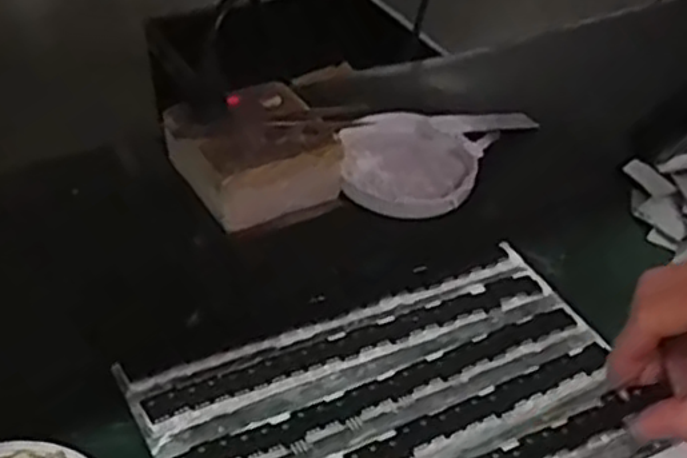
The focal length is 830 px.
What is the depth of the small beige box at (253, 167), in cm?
54.4
